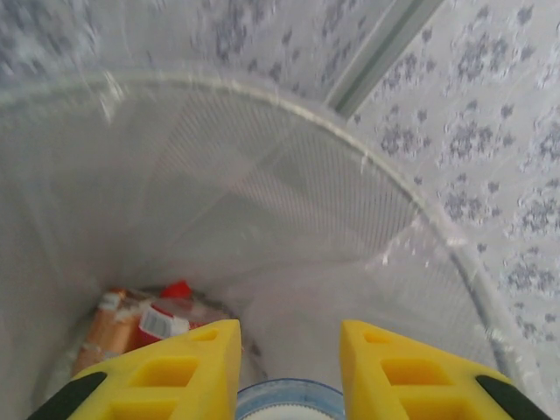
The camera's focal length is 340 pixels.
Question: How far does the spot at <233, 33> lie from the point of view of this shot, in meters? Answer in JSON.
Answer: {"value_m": 0.200}

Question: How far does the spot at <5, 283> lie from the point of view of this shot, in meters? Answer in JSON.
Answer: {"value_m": 0.182}

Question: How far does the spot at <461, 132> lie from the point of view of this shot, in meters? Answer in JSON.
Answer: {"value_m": 0.388}

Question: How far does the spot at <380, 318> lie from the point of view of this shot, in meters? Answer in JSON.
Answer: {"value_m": 0.211}

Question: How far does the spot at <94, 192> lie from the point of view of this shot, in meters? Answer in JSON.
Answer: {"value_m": 0.196}

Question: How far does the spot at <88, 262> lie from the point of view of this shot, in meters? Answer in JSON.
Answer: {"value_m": 0.252}

